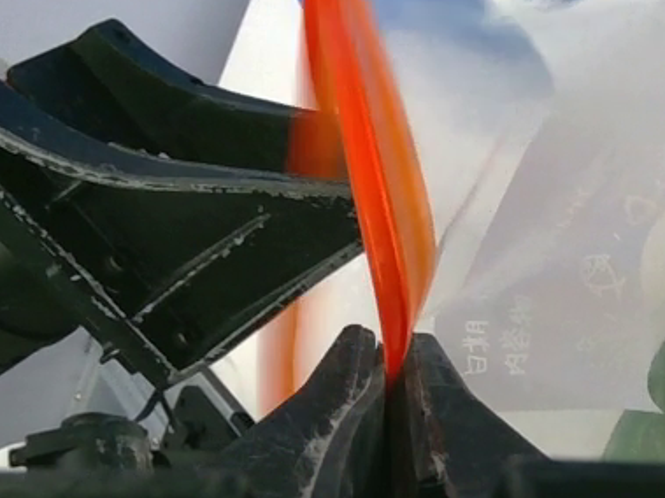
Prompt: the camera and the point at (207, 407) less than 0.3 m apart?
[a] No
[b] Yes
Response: a

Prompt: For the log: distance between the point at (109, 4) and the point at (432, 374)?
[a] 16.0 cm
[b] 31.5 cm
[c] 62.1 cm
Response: c

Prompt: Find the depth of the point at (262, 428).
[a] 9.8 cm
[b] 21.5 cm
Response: a

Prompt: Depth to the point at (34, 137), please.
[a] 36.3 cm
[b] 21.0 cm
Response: b

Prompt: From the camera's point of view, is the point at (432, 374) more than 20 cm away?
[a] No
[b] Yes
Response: a

